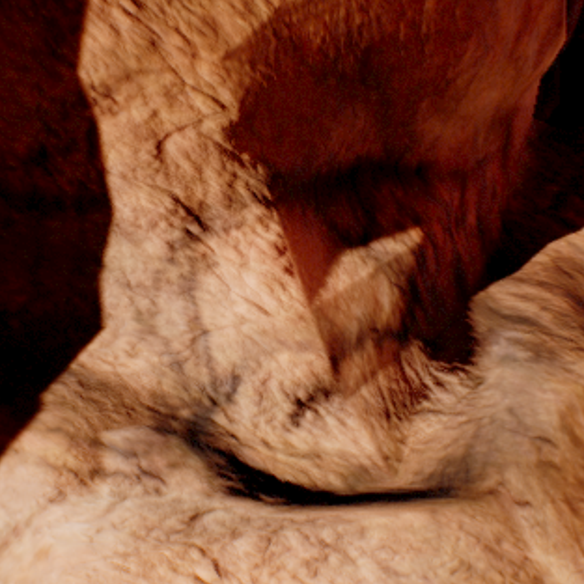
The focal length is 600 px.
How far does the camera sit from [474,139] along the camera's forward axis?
3951 mm

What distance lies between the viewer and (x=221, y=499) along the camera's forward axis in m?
2.33

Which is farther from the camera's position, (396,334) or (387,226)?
(387,226)

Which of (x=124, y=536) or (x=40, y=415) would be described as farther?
(x=40, y=415)

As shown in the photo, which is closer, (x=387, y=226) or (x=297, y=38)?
(x=297, y=38)

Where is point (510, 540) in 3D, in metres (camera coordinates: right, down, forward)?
(0.67, 0.75, 2.02)

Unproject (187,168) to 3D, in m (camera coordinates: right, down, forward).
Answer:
(-0.46, -0.55, 2.56)

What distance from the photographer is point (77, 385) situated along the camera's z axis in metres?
2.40

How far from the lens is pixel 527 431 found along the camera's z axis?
2.40 metres

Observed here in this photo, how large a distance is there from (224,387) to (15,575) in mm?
948

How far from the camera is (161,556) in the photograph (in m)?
2.03

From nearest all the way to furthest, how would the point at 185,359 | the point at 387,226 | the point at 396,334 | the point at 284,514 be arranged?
the point at 284,514 < the point at 185,359 < the point at 396,334 < the point at 387,226

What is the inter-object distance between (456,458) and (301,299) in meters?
0.84

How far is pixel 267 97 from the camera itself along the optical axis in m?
2.61

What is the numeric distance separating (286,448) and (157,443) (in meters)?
0.50

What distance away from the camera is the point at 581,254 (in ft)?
13.4

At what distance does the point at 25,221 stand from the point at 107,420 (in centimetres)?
99

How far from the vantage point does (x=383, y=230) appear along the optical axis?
3101 millimetres

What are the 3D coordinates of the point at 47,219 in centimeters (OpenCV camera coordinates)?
(-112, -34, 263)

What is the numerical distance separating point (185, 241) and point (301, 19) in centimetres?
119

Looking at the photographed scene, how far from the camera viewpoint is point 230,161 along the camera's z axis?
254 centimetres

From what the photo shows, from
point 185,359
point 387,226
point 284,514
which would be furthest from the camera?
point 387,226

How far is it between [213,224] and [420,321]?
119cm
